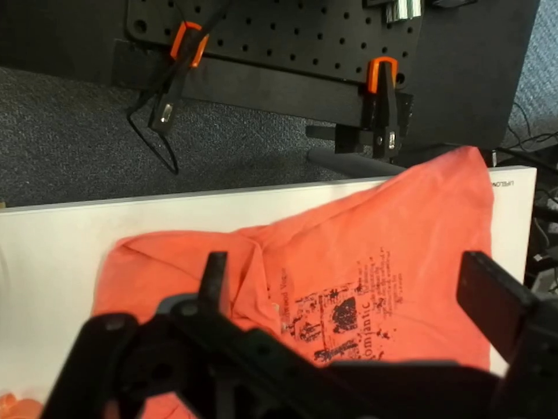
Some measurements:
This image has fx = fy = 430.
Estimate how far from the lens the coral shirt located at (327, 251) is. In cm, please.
58.1 centimeters.
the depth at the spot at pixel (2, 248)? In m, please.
0.472 meters.
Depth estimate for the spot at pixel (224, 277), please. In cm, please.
13.6 centimeters.
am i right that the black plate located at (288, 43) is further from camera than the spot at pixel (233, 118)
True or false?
False.
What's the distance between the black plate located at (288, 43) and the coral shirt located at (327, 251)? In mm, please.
272 millimeters.
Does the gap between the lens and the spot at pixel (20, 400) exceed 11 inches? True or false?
True.
